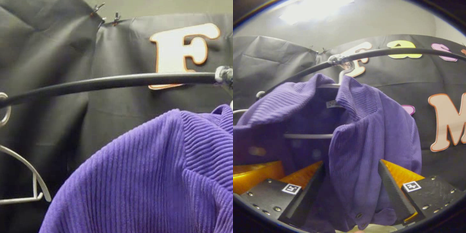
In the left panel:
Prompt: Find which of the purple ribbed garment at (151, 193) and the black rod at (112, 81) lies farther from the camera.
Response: The black rod.

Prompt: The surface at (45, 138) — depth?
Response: 544 mm.

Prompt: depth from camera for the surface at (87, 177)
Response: 146 mm.

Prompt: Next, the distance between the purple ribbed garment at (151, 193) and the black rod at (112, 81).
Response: 168 mm.

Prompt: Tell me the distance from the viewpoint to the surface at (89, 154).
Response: 611 mm.

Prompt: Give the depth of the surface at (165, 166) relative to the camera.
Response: 145 mm.

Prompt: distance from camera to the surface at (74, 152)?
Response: 617 mm.

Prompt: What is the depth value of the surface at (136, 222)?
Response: 134 mm.

